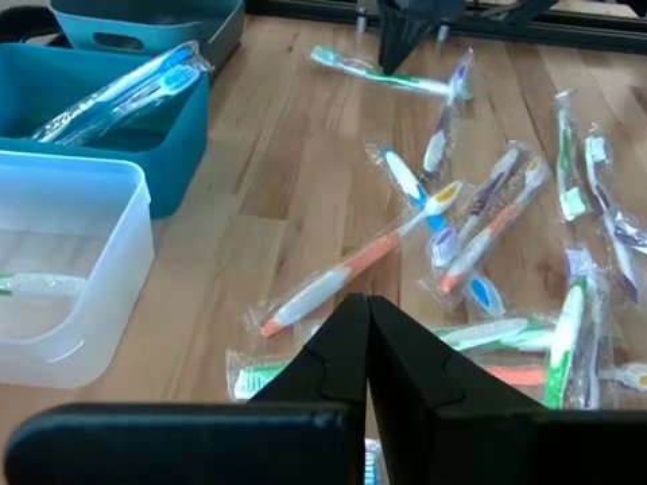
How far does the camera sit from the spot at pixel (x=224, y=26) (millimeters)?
449 mm
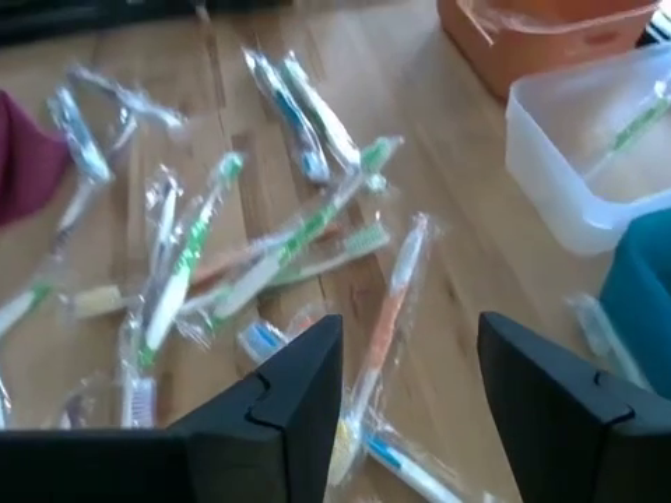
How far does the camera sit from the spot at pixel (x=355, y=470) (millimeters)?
239 mm
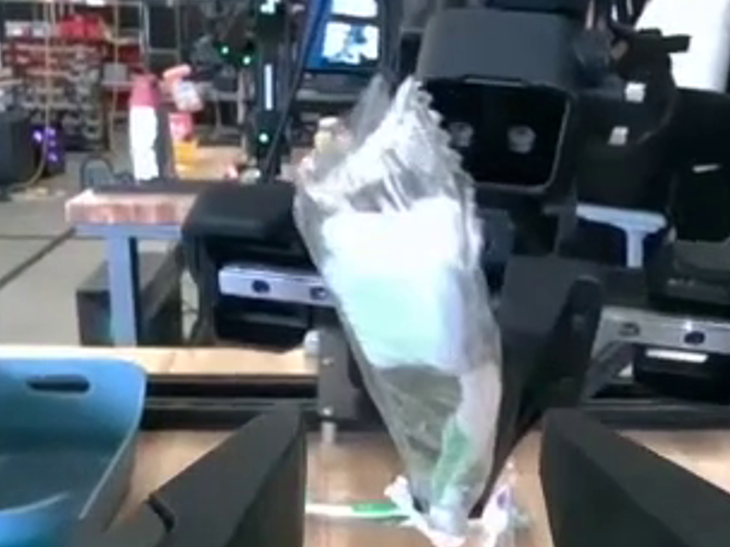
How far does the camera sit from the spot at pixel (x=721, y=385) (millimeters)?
251 mm
